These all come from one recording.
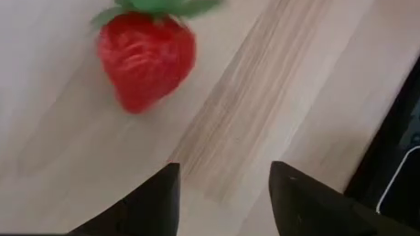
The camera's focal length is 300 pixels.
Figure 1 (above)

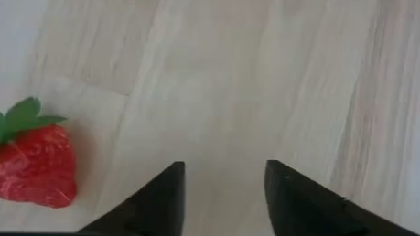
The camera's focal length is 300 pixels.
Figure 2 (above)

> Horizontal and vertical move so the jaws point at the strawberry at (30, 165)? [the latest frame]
Left: 6.5 cm; up: 0.7 cm
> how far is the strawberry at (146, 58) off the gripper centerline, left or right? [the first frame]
Left: 2.3 cm
